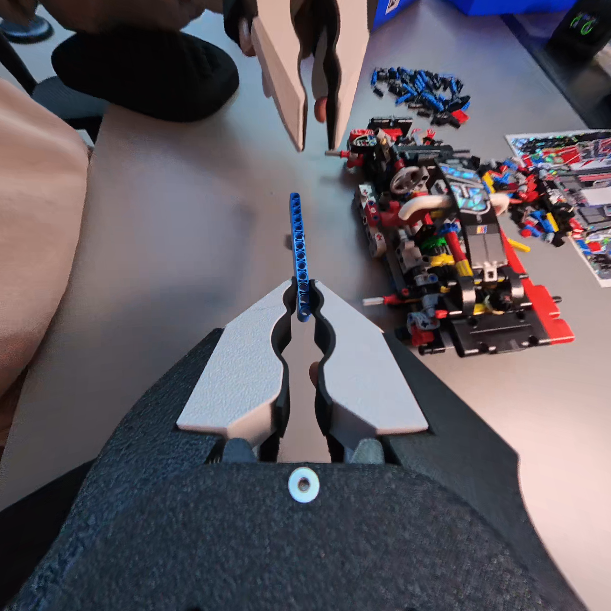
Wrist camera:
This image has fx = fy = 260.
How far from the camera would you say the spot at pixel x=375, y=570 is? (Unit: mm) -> 40 millimetres
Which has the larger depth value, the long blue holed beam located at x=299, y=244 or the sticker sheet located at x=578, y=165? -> the sticker sheet
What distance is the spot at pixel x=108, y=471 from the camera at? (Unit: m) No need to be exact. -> 0.05 metres
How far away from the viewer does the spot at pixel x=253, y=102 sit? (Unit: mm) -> 288 millimetres
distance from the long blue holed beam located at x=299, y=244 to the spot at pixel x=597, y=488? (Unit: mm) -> 247 millimetres
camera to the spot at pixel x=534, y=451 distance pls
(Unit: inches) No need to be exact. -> 7 inches
